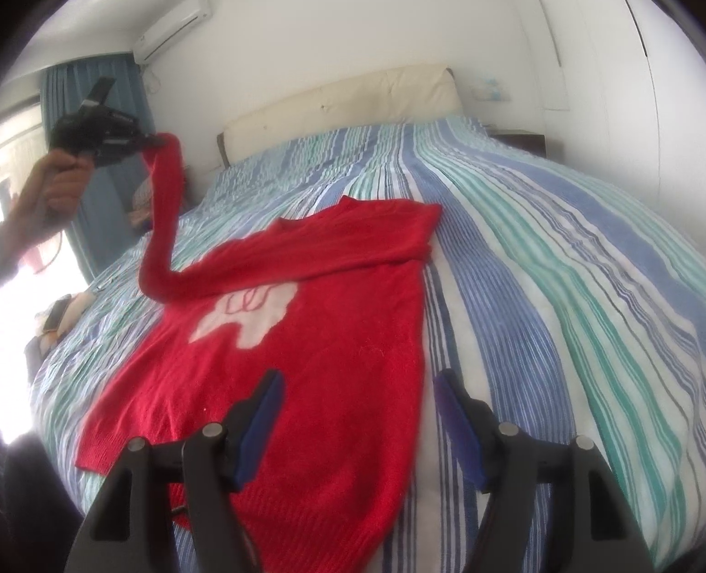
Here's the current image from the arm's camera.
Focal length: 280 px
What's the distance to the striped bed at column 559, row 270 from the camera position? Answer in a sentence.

The camera sees the striped bed at column 559, row 270 at a depth of 206 millimetres.

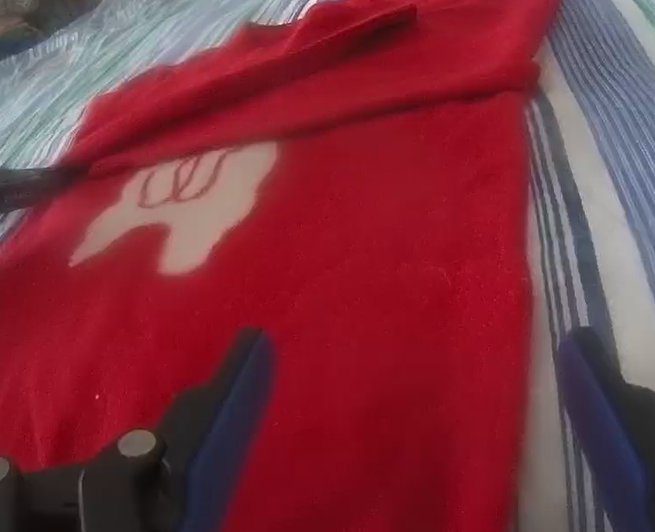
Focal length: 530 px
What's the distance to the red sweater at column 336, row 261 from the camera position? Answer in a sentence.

The camera sees the red sweater at column 336, row 261 at a depth of 197 millimetres.

